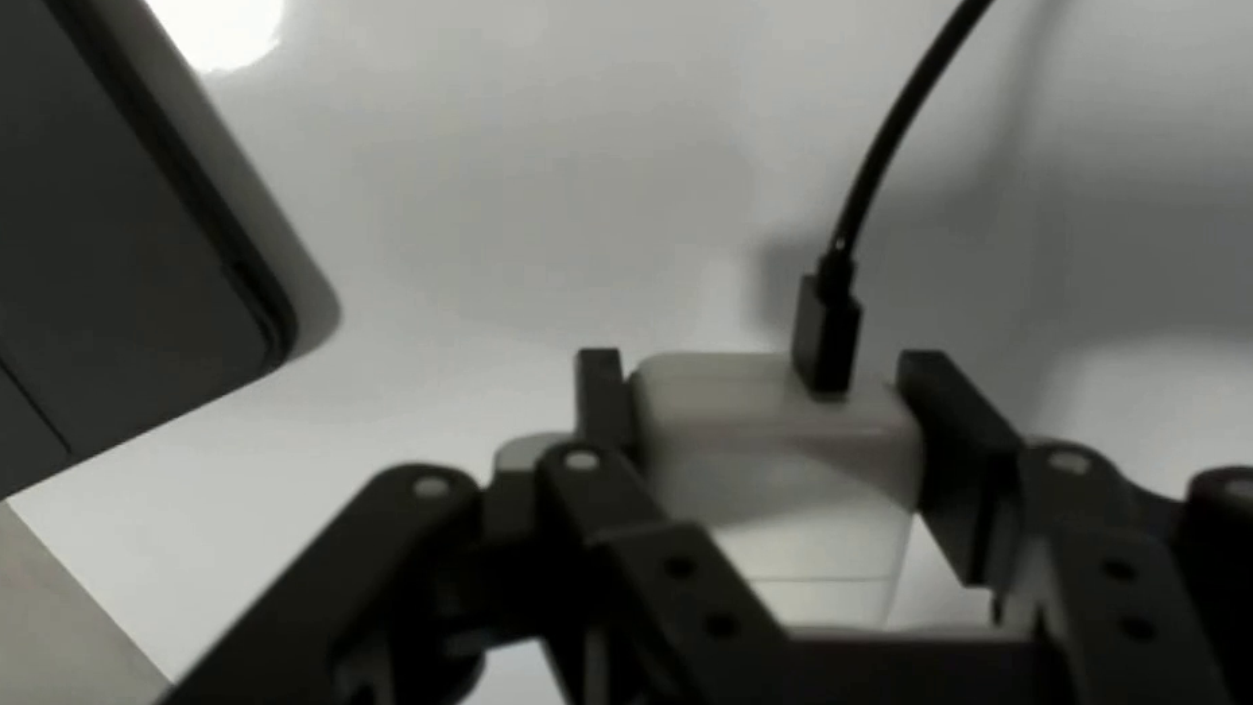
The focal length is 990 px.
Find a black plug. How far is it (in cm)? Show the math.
Position in the image: (831, 313)
Edge pixels: (816, 397), (837, 253)
Size in the image = √((837 - 816)² + (397 - 253)²) = 146 px
Real size ≈ 2.3 cm
Depth = focal length · real size / size in the image = 990 · 2.3 / 146 = 15.6 cm
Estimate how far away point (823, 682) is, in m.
0.079
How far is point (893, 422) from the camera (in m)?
0.148
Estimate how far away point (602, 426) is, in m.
0.138
